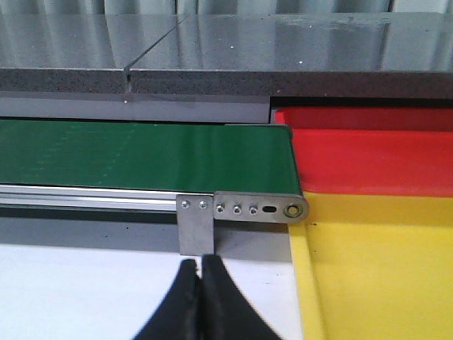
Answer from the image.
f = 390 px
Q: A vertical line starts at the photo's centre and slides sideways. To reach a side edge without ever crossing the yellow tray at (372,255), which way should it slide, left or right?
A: left
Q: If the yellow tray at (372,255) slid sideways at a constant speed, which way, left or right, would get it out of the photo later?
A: left
